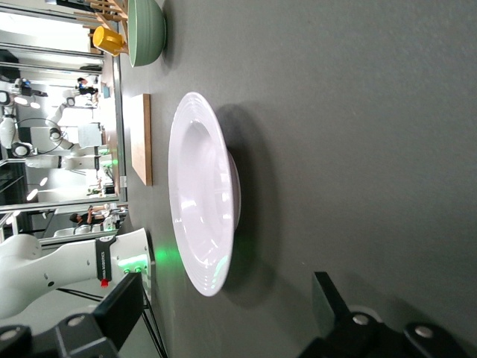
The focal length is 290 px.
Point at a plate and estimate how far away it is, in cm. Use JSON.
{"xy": [202, 194], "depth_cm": 36.7}
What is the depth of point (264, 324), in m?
0.257
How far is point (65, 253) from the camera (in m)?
0.760
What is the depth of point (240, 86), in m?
0.278
